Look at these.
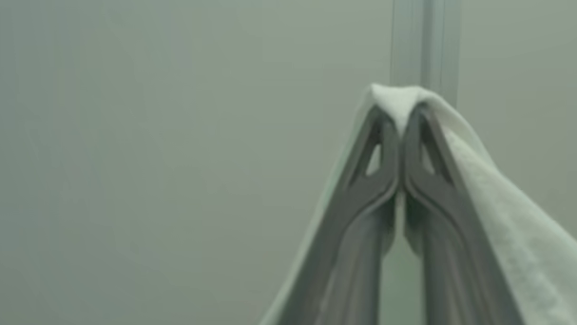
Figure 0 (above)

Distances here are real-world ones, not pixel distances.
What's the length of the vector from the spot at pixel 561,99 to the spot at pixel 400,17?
0.186 m

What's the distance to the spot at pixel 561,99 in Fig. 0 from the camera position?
0.421 m

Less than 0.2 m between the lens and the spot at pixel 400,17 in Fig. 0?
No

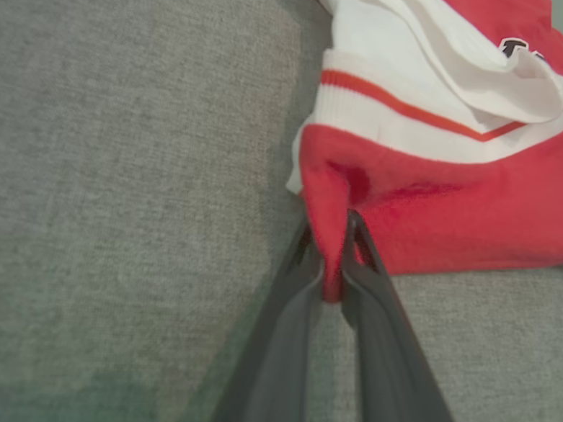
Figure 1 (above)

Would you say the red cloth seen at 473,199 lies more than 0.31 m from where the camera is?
No

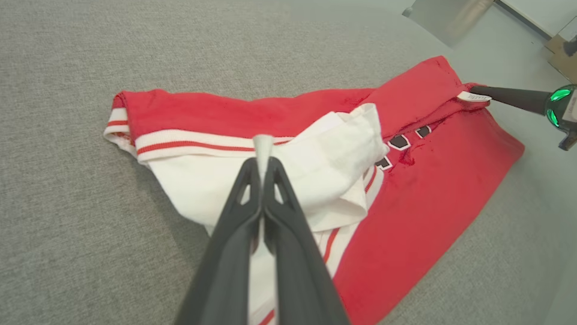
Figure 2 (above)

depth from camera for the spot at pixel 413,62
0.439 m

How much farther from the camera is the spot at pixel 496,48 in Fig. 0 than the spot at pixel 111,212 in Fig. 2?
0.261 m

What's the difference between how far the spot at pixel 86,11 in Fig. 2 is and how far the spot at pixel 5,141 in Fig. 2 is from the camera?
0.093 m

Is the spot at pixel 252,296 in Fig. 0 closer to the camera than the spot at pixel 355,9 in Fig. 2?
Yes

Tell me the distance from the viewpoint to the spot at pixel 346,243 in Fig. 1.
0.090 m

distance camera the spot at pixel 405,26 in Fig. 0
0.404 m

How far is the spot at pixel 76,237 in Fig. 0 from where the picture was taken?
0.388 m

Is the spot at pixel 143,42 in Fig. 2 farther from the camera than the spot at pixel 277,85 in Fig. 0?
No

